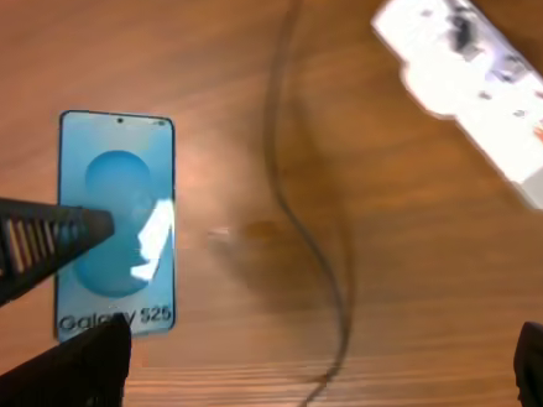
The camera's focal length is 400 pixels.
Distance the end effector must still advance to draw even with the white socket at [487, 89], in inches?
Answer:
About 9.3 in.
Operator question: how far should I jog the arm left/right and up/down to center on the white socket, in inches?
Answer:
4.9 in to the right, then 0.7 in up.
